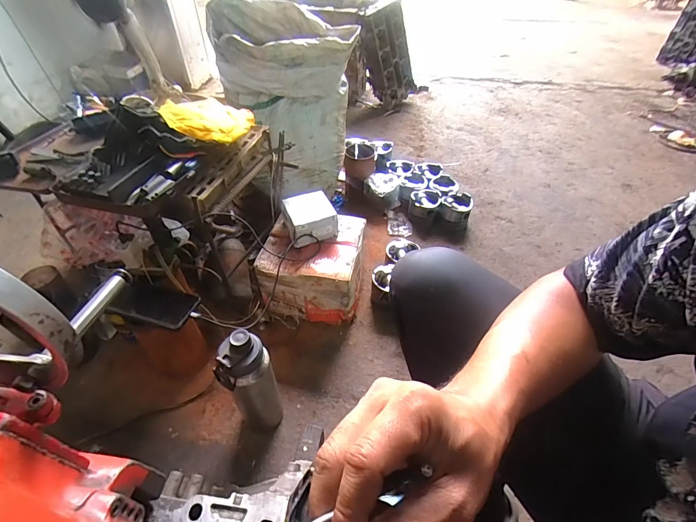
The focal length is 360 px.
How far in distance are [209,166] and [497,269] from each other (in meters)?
0.793

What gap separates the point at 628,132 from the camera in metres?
1.560

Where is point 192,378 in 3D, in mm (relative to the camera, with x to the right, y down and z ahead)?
(-347, 263, 796)

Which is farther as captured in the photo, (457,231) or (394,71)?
(394,71)

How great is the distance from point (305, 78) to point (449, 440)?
99.3 cm

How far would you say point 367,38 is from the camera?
60.09 inches

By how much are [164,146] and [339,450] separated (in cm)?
68.4

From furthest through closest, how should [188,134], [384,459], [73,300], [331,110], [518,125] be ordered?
[518,125]
[331,110]
[73,300]
[188,134]
[384,459]

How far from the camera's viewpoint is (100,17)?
74.7cm

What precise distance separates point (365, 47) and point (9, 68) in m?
1.379

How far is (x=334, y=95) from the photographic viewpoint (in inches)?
42.80

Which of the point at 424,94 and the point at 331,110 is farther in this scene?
the point at 424,94

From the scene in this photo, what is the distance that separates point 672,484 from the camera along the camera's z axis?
29.3cm

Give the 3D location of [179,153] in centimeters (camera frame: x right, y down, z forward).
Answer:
(-32.5, -20.7, 68.7)

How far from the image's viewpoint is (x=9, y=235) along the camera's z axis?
3.727 ft

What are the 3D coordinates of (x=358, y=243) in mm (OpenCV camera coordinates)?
(25, -41, 840)

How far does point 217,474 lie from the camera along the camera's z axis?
64.7cm

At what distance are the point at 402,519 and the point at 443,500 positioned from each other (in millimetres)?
22

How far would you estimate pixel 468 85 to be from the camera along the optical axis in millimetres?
1951

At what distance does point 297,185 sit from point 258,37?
476 millimetres

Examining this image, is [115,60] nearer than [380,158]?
No

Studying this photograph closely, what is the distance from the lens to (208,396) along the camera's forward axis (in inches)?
29.46

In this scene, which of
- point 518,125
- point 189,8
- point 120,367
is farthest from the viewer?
point 189,8
